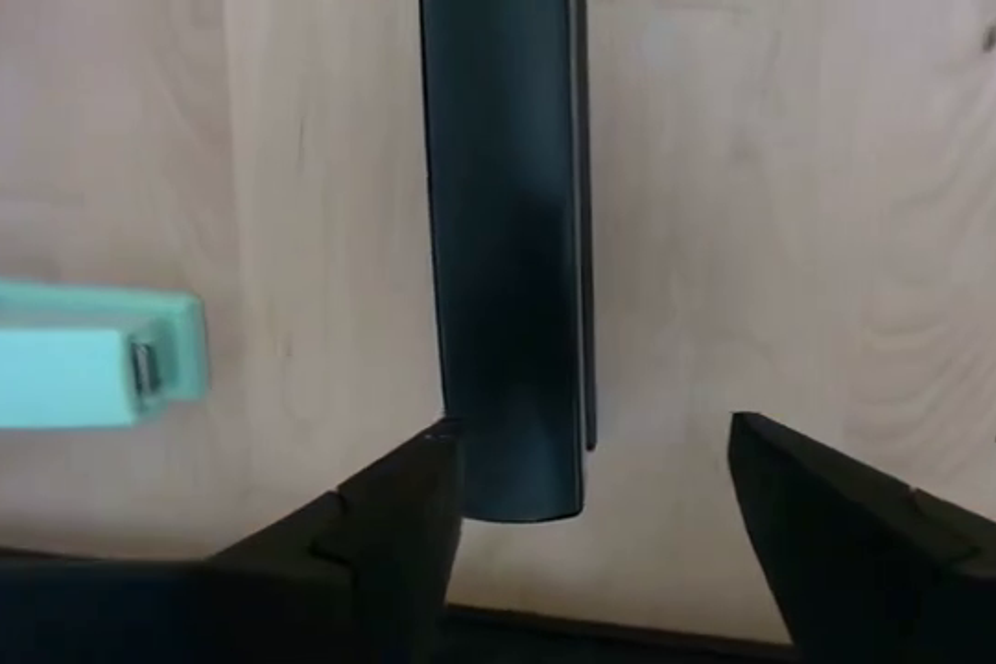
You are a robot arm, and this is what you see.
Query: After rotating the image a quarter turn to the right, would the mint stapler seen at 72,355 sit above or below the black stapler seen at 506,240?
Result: Above.
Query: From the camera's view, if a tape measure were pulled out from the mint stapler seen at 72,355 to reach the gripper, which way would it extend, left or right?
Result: Right.
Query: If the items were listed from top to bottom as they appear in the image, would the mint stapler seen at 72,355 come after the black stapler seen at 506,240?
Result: Yes.
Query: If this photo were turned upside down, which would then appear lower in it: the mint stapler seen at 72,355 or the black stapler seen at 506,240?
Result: The black stapler.
